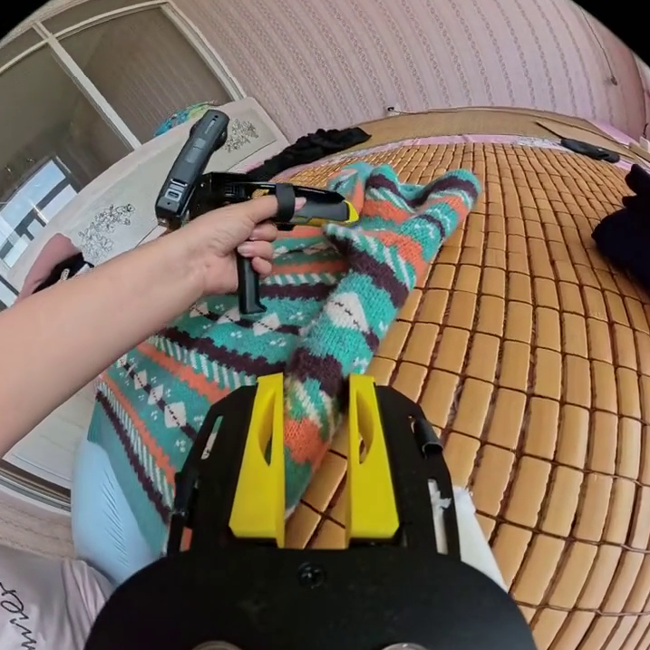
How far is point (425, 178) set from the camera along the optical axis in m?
0.415

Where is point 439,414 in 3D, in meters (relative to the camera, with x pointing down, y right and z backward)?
(0.052, 0.071, -0.140)

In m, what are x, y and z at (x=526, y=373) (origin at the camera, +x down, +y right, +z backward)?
(0.025, 0.130, -0.132)

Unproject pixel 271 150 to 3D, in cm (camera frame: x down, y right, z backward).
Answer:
(-137.4, -39.1, -175.1)

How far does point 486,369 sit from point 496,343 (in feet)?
0.077

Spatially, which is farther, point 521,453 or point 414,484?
point 521,453

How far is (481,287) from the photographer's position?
192 mm

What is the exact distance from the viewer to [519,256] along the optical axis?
0.201 m

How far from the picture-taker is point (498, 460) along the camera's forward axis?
0.352 ft

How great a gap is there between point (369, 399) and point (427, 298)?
140 mm

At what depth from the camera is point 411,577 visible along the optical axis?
0.109ft

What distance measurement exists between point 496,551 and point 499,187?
427 millimetres

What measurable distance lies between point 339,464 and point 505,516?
0.104 m

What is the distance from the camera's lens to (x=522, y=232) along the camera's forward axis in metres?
0.221

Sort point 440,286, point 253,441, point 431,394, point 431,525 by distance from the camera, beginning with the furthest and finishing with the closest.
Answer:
point 440,286 > point 431,394 > point 253,441 > point 431,525

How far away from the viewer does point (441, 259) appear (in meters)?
0.235

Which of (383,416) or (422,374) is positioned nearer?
(383,416)

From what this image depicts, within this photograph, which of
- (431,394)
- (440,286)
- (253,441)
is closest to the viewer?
(253,441)

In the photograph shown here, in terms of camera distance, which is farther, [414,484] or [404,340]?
[404,340]

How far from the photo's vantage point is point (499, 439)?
0.376ft

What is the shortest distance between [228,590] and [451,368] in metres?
0.167

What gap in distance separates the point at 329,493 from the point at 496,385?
0.412 feet

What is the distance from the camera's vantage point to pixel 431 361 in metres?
0.167
